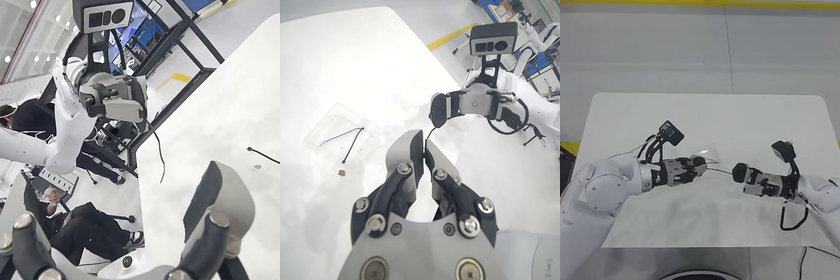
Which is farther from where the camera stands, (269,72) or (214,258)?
(269,72)

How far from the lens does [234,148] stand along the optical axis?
1.116ft

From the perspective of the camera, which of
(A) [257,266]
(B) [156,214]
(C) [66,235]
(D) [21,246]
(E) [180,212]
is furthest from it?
(C) [66,235]

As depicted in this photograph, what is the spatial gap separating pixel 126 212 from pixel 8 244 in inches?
61.22

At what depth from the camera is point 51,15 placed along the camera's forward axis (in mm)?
3618

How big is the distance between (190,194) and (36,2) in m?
4.71

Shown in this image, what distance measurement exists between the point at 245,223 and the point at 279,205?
7.86 inches

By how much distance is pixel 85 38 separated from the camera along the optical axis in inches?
10.20

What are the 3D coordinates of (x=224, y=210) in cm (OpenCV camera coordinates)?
(3.7, 3.1, 8.1)

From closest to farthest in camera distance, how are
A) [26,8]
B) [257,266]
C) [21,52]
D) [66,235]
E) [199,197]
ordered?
[199,197] → [257,266] → [66,235] → [26,8] → [21,52]

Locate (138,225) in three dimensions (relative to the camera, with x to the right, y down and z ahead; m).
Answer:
(-0.010, 0.608, 1.270)

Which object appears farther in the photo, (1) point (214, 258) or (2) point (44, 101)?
(2) point (44, 101)

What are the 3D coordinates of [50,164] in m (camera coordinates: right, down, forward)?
(-0.275, 0.074, 0.530)

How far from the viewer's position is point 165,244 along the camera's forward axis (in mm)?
325

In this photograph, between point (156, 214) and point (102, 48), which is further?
point (156, 214)

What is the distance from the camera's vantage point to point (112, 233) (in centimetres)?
104.2

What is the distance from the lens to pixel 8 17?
3.06m

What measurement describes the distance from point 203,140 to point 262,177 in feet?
0.57

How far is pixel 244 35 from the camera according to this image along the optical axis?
1.77m

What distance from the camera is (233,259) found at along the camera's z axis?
0.253 feet

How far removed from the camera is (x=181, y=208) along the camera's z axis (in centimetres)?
35.0

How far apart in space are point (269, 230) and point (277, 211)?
26mm

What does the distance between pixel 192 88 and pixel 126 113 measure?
1019 mm
